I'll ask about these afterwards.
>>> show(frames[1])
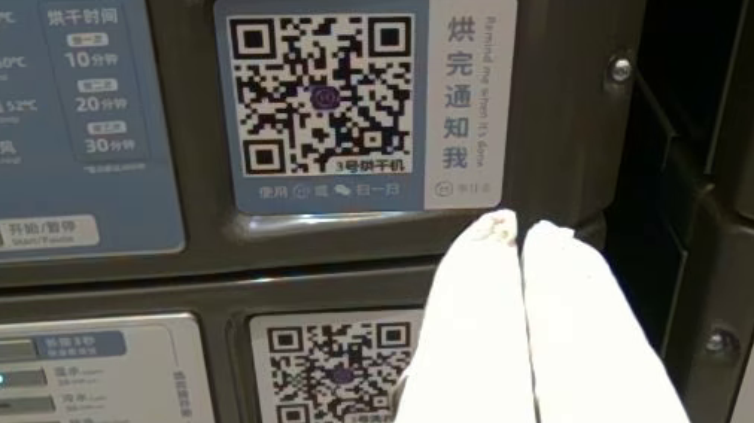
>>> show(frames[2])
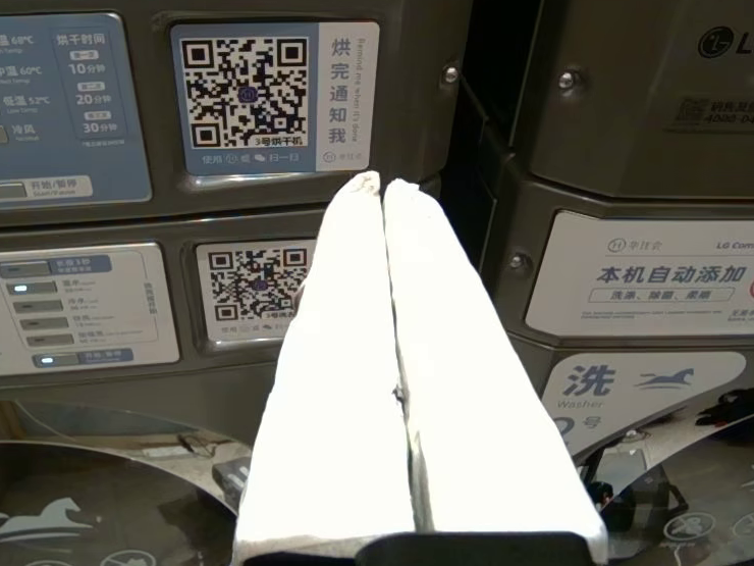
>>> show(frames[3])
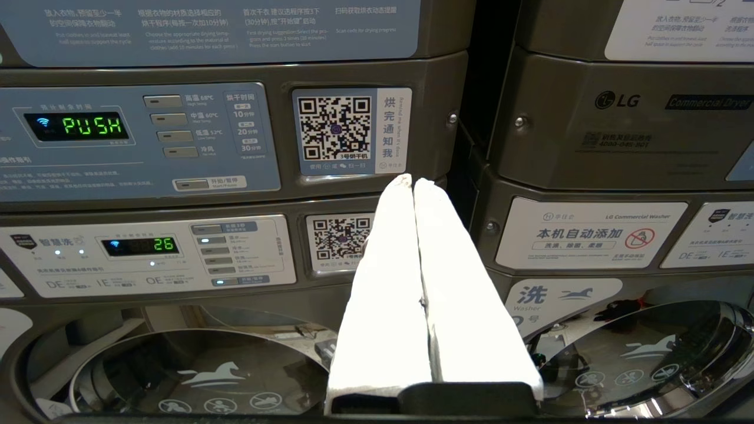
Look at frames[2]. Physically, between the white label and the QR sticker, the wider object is the white label.
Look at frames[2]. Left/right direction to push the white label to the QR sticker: left.
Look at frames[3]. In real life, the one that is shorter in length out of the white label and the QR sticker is the QR sticker.
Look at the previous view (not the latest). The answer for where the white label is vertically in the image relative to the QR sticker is down.
